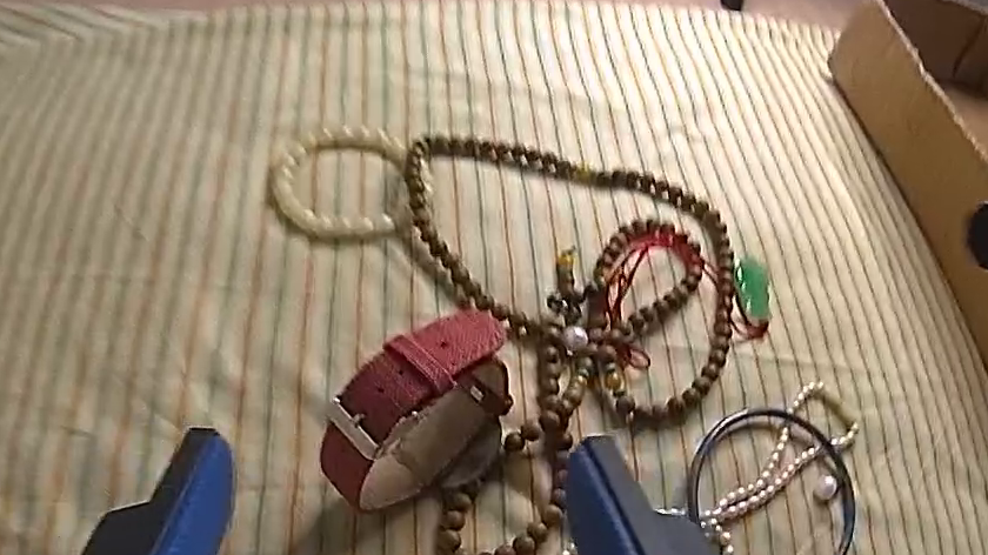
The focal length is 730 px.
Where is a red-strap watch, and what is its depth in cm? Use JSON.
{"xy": [432, 394], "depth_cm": 17.5}
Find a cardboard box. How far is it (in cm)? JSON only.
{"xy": [967, 149], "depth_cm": 24.5}
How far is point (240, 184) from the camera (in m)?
0.272
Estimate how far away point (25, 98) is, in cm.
29.0
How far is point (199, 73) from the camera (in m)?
0.307
